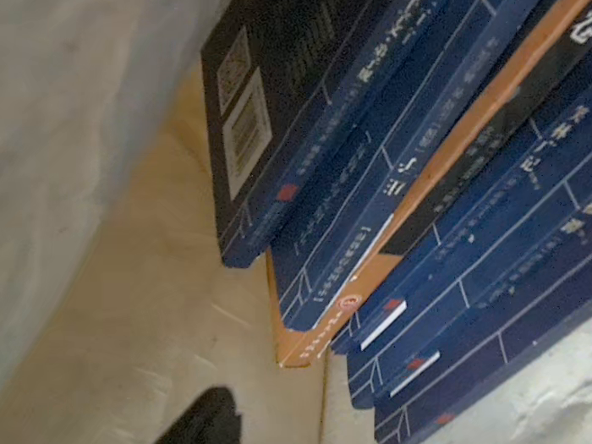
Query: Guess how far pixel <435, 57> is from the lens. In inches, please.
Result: Approximately 5.0 inches.
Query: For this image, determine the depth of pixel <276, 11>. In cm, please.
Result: I'd say 18.0 centimeters.
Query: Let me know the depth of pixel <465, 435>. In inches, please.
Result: Its depth is about 7.7 inches.
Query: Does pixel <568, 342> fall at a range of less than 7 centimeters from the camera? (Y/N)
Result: N
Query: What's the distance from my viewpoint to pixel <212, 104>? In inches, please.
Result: Around 8.5 inches.
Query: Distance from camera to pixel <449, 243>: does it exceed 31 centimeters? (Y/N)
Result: N
